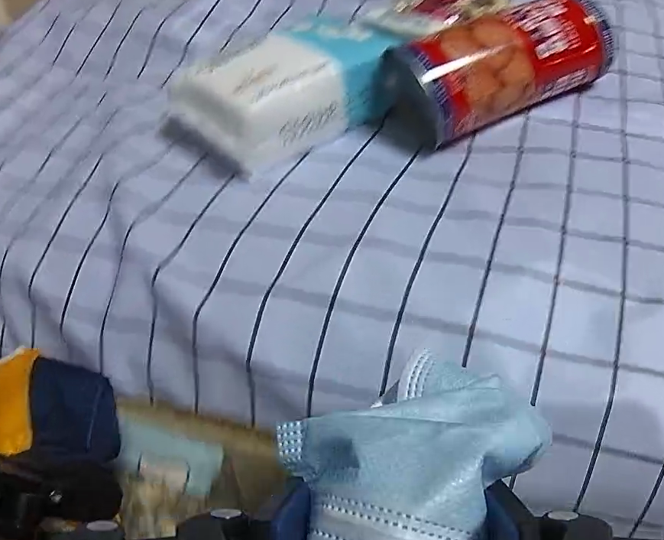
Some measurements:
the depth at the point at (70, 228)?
Roughly 35.4 centimetres

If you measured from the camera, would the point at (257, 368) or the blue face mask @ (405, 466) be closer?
The blue face mask @ (405, 466)

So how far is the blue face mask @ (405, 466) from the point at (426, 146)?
Roughly 29.1 centimetres

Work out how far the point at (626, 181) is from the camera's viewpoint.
Roughly 31.5 centimetres

